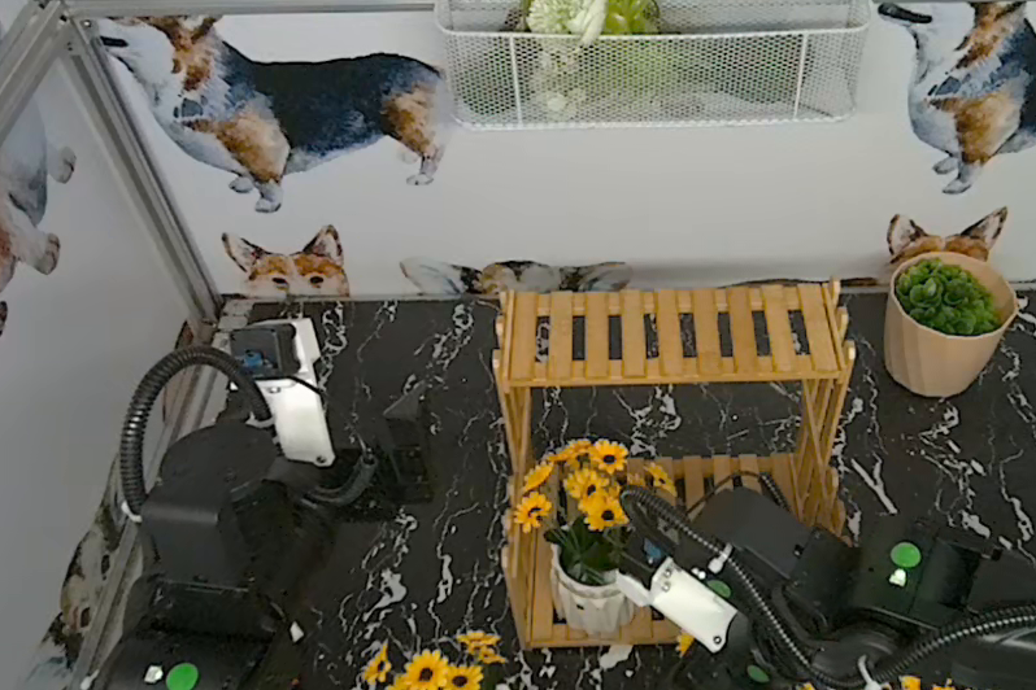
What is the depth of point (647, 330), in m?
0.825
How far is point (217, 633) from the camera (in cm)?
52.0
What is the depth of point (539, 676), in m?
0.922
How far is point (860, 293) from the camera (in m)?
1.260
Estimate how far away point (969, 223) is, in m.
1.212
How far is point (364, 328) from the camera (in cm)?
121.3
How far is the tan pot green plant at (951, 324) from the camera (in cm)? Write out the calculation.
Opposite edges: (951, 252), (951, 396)
Actual span ≈ 16.7 cm
Span in the image = 396 - 252 = 144 px
Focal length ≈ 970 px
Depth = focal length * actual span / span in the image = 970 * 16.7 / 144 = 112.5 cm
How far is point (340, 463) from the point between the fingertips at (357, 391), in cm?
10.6
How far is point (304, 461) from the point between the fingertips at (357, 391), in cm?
10.7
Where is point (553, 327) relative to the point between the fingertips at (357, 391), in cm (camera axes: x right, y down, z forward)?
13.1, -5.3, 12.8
